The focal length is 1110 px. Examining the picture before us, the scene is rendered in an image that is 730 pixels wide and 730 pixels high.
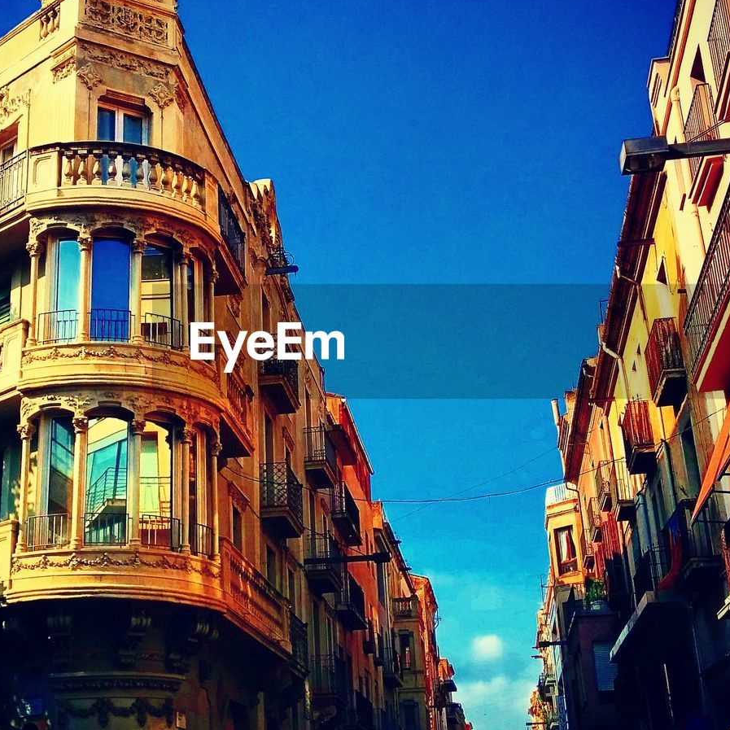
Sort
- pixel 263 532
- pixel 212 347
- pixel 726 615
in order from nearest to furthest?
pixel 726 615, pixel 212 347, pixel 263 532

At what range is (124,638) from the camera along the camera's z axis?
18.5 m

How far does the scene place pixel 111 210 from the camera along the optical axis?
65.9 ft

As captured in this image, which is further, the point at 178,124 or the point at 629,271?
the point at 629,271

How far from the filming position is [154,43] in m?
22.8

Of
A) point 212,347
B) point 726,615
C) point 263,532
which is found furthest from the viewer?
point 263,532

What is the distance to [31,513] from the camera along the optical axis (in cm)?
1856

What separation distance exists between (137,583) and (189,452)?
2.89 meters

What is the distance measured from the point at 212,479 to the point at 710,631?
35.9 ft

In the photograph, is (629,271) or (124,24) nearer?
(124,24)

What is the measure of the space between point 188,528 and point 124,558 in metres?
1.74

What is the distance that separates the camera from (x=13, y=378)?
758 inches

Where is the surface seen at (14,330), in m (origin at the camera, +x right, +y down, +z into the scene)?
(-6.27, -0.61, 19.57)

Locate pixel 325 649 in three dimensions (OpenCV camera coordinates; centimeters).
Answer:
(-126, 890, 3493)

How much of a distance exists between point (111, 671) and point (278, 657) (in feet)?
23.5

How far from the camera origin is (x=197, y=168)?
21.5 metres

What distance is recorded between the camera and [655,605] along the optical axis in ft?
84.7

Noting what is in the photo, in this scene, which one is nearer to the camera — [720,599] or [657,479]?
[720,599]

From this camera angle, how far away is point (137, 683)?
1850cm

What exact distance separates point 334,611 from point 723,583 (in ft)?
57.3

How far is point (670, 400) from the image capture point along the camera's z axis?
24930 millimetres

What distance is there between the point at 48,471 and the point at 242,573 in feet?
16.7

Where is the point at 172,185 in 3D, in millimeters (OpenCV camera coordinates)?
(-3675, -3425, 21036)
